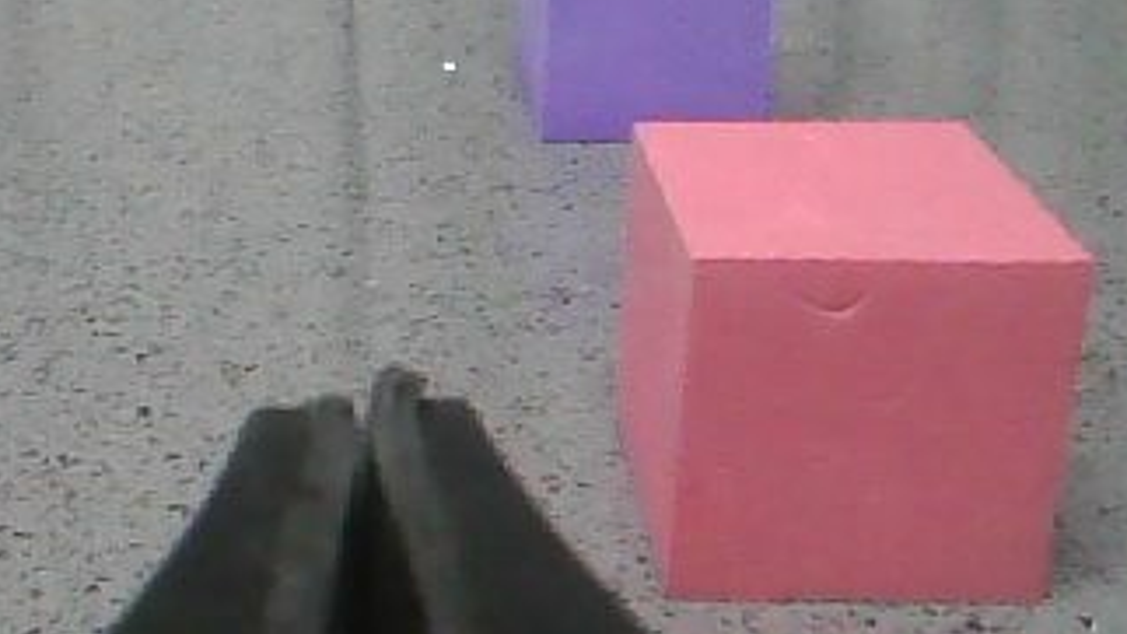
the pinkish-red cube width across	3.0 inches.
